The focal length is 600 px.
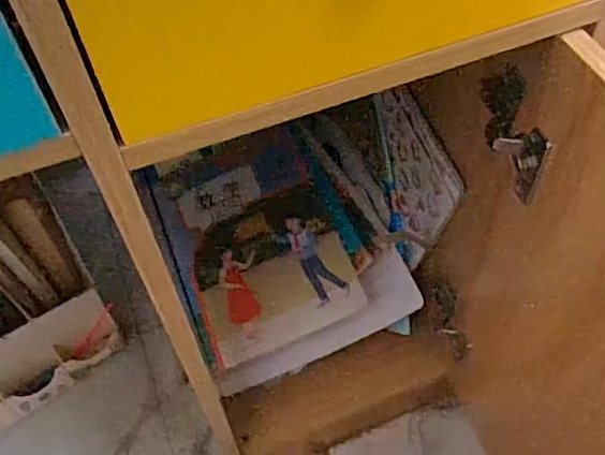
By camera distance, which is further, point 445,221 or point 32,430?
point 32,430

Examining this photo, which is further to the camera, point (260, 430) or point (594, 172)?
point (260, 430)

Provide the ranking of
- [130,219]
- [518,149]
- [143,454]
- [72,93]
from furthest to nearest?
[143,454] > [518,149] > [130,219] > [72,93]

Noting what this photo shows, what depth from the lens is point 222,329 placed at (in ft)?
2.20

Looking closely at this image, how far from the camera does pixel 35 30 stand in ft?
0.72

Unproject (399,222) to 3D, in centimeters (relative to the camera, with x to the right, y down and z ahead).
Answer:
(11.0, -0.5, 68.1)

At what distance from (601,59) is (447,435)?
21.32 inches

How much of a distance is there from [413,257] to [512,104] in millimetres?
294

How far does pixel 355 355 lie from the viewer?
733 mm

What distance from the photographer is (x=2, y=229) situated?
75.6cm

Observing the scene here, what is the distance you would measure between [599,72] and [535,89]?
2.41 inches

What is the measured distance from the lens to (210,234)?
0.71 meters

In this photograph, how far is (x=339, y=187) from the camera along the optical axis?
0.71 meters

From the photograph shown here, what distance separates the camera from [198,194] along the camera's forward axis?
0.73 metres

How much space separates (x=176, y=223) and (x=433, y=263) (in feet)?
1.01

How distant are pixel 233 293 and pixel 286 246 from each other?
0.08 meters

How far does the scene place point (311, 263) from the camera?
0.68 m

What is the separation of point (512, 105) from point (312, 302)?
1.094ft

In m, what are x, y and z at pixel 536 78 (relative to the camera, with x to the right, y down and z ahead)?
(0.146, -0.092, 0.373)

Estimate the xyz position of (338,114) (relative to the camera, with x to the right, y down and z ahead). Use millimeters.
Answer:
(43, -135, 717)

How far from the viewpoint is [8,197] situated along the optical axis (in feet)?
2.49

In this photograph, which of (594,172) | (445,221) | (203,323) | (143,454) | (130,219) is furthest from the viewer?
(143,454)

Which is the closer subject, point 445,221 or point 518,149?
point 518,149
